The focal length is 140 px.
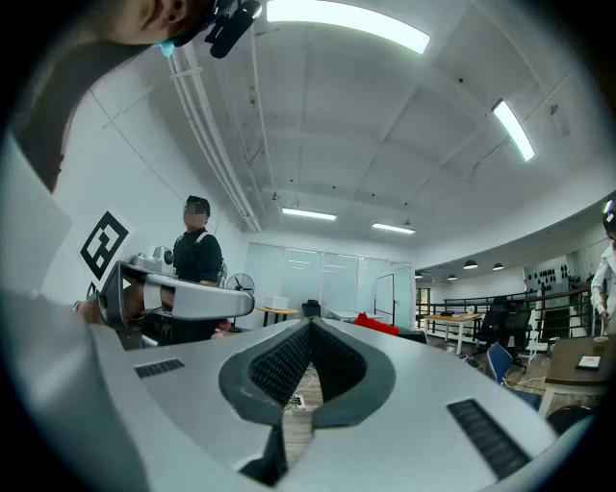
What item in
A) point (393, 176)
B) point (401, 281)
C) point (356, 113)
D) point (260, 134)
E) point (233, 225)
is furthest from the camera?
point (401, 281)

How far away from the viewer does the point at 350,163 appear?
110.53 inches

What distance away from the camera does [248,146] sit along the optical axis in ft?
8.41

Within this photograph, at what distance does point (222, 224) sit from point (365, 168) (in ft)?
11.26

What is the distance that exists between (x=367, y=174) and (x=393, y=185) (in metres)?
0.78

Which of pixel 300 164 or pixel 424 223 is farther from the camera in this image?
pixel 424 223

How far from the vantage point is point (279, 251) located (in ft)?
13.79

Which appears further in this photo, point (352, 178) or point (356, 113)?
point (352, 178)

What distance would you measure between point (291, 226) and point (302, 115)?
2974 mm

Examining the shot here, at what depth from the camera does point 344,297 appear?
4006 millimetres

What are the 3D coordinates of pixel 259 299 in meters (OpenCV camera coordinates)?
(-1.380, 1.523, 3.774)

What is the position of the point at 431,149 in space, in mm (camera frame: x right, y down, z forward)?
(2360, -1840, 2000)

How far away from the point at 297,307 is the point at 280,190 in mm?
3181

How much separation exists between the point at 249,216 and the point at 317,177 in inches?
73.63

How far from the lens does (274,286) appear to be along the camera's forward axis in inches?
154.00

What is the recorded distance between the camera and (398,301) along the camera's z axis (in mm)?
4147

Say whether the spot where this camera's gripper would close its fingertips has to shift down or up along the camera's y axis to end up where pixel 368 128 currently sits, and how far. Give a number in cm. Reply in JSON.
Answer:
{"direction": "up", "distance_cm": 207.6}

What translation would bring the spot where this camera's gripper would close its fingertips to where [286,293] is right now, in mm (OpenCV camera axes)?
(-628, 1312, 3787)

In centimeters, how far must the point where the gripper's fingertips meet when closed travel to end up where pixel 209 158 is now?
249.7

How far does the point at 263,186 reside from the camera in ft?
11.72

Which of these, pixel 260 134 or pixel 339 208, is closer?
pixel 260 134

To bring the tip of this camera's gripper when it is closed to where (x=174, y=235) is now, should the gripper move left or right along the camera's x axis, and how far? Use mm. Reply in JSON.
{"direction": "left", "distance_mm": 2015}

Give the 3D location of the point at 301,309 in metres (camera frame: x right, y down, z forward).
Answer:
(-0.206, 1.811, 3.812)

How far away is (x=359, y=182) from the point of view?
10.636 feet

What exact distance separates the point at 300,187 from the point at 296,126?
5.256 feet

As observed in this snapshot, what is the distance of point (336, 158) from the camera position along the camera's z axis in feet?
8.96

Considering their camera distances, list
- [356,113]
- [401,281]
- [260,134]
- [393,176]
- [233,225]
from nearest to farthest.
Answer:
[356,113], [260,134], [393,176], [233,225], [401,281]
